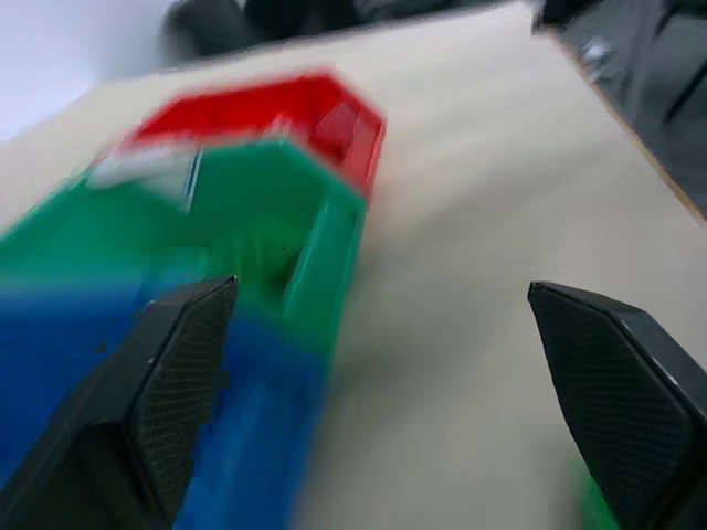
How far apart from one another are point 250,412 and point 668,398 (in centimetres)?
12.9

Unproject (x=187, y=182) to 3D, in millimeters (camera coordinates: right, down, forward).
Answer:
(-103, -53, 272)

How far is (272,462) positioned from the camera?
154mm

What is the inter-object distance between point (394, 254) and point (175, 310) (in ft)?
0.68

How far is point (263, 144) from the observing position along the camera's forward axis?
24.6cm

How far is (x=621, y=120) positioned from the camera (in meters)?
0.35

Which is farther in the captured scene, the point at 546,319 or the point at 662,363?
the point at 546,319

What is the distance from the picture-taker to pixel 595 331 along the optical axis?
0.07 meters

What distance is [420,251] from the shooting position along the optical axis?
0.27 meters

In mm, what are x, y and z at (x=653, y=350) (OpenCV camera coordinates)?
(45, 13, 65)

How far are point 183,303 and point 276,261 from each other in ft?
0.51

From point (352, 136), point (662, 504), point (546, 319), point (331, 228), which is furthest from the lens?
point (352, 136)

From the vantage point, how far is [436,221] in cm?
29.1

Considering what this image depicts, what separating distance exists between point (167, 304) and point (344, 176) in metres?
0.20

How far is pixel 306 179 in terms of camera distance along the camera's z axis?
9.88 inches

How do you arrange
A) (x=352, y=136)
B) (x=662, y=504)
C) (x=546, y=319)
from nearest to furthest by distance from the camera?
(x=662, y=504) < (x=546, y=319) < (x=352, y=136)

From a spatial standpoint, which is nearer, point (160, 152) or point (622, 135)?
point (160, 152)

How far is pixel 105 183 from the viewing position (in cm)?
26.7

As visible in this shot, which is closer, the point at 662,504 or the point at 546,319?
the point at 662,504

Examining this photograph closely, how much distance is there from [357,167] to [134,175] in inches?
5.58

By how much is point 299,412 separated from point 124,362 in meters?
0.12

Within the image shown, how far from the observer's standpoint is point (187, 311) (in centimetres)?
7.4

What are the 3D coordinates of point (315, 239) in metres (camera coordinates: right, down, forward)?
(-0.018, -0.013, 0.209)
